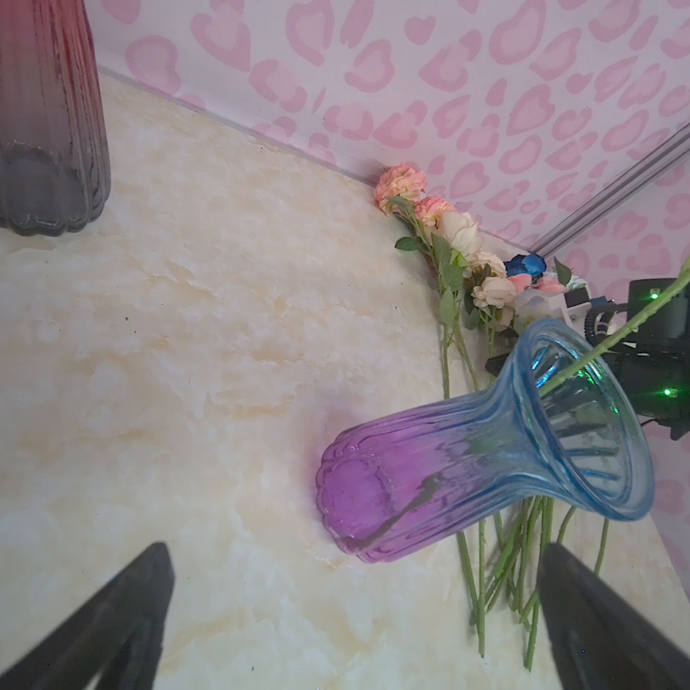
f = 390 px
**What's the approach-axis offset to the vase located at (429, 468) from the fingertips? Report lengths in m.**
0.124 m along the approach axis.

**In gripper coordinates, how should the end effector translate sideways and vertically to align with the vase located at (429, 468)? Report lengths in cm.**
Shift 5.2 cm right and 8.8 cm down.

